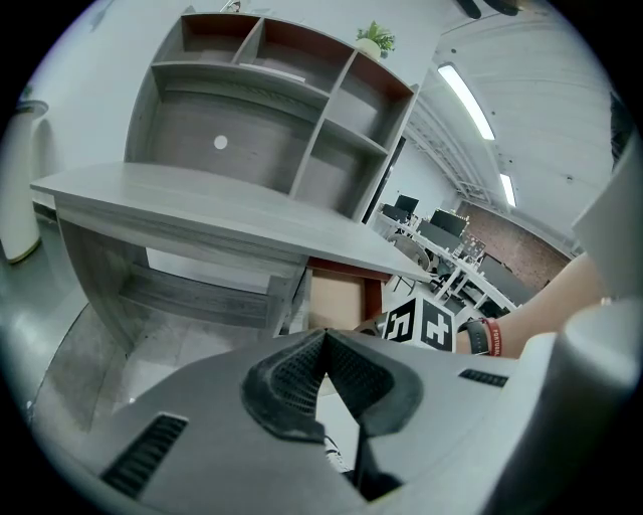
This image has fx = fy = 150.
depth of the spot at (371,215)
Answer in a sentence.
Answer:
The spot at (371,215) sits about 11.4 ft away.
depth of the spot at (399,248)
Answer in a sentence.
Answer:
The spot at (399,248) sits about 5.1 ft away.
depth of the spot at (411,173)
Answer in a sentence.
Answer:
The spot at (411,173) sits about 10.0 ft away.
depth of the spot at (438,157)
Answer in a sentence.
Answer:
The spot at (438,157) sits about 8.7 ft away.
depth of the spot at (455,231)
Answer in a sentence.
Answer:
The spot at (455,231) sits about 5.7 ft away.
